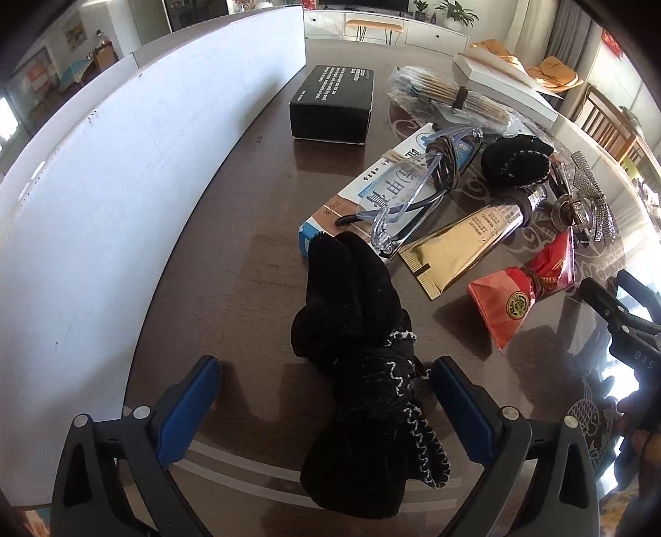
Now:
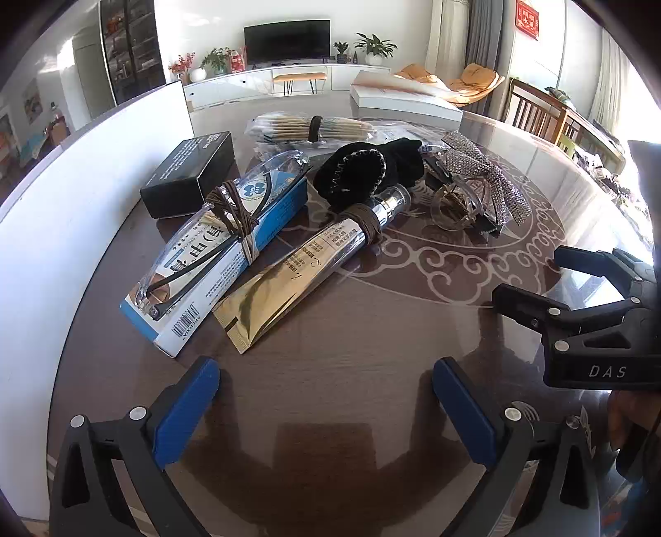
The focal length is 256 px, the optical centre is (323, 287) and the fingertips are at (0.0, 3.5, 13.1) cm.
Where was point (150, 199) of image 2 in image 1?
[300, 117]
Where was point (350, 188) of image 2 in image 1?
[514, 174]
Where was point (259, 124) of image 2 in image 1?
[408, 74]
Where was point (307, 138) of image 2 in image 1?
[452, 104]
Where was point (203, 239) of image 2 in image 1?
[397, 178]
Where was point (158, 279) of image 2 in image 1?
[355, 208]
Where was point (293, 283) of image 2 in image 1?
[477, 245]
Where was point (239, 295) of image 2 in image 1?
[431, 243]
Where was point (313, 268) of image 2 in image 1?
[492, 237]
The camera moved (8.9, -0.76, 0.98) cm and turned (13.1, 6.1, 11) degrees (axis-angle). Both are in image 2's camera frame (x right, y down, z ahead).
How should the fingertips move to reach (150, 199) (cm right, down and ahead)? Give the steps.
In image 1: (300, 117)
Lens distortion: too large to triangulate
Estimated depth ≈ 17.1 cm
Right of the camera ≈ -14.7 cm
Down from the camera ≈ -7.4 cm
Offset = (right, down, depth) - fingertips = (-14.7, -7.4, 17.1) - (0.0, 3.5, 13.1) = (-14.7, -10.9, 4.0) cm
Is that point where the fingertips would close? no
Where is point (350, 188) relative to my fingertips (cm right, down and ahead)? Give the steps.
In image 1: (514, 174)
Lens distortion: too large to triangulate
Estimated depth ≈ 15.2 cm
Right of the camera ≈ 1.7 cm
Down from the camera ≈ -6.3 cm
Offset = (right, down, depth) - fingertips = (1.7, -6.3, 15.2) - (0.0, 3.5, 13.1) = (1.7, -9.8, 2.1) cm
Is that point where the fingertips would close? no
